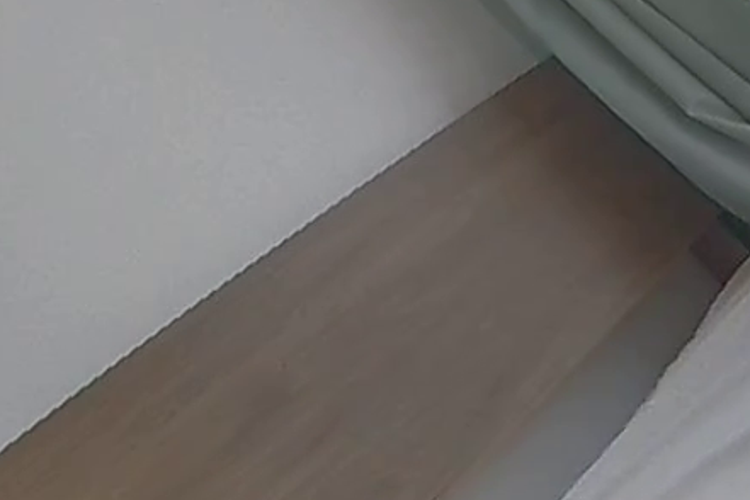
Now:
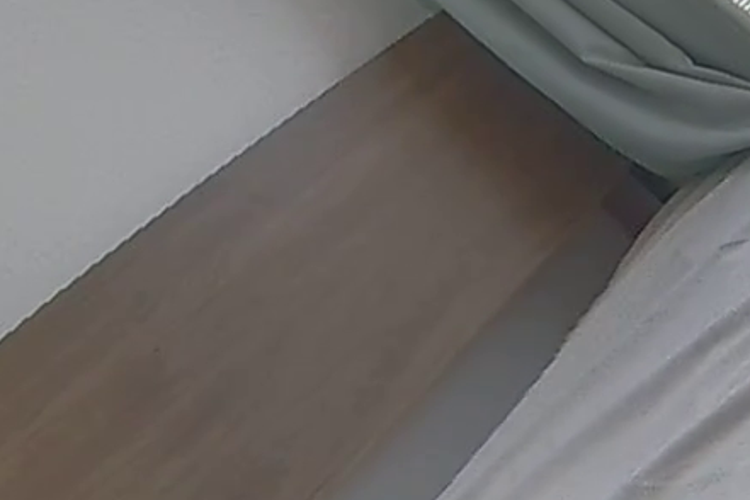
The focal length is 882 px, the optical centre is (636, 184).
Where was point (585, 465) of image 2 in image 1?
[716, 488]
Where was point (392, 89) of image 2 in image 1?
[502, 132]
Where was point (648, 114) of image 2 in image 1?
[747, 168]
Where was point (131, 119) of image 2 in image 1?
[262, 146]
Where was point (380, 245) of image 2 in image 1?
[491, 277]
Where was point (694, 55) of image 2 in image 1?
out of view
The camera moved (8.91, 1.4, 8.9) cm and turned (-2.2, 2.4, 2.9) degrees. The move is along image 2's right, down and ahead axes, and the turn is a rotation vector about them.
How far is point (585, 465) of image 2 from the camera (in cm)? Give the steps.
Same point in image 1: (716, 488)
Lens distortion: too large to triangulate
Depth ≈ 66.0 cm
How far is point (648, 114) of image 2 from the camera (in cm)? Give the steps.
Same point in image 1: (747, 168)
Lens distortion: small
Without the rotation = (747, 168) rotated by (2.2, -2.4, -2.9) degrees = (708, 130)
Parallax in x = 708 − 648 = 60 px
Pixels from centre = 708 − 636 = 72 px
Depth = (focal length × move right − pixels from centre × move ahead) ÷ parallax = (882 × 8.91 − 72 × 8.9) ÷ 60 = (7858.62 − 640.8) ÷ 60 = 7217.82 ÷ 60 = 120.3 cm
